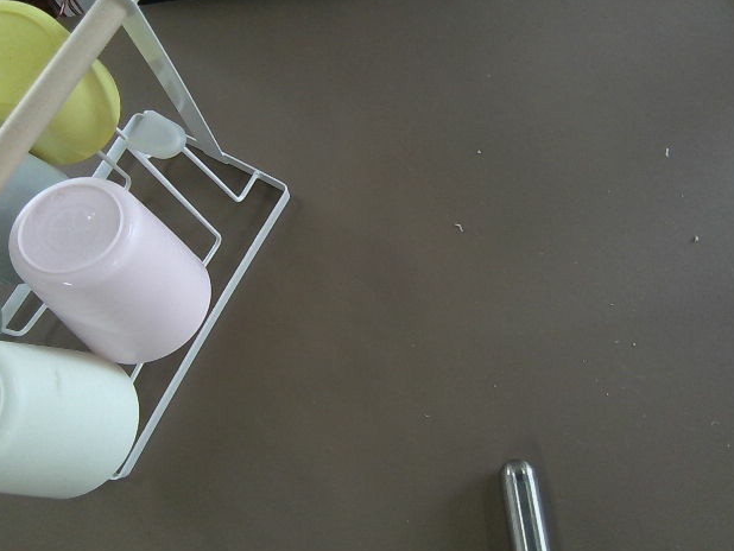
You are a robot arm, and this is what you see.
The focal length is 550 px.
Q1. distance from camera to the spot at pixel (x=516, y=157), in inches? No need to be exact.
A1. About 17 in.

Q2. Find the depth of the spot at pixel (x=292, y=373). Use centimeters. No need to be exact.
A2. Maybe 38 cm.

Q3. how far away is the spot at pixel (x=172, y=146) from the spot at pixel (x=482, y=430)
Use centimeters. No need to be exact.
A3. Roughly 27 cm in a straight line.

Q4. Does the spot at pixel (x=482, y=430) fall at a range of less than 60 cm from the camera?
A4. yes

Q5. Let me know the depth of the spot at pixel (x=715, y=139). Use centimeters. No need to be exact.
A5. I'd say 43 cm.

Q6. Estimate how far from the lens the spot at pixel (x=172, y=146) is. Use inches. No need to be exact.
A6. Approximately 10 in.

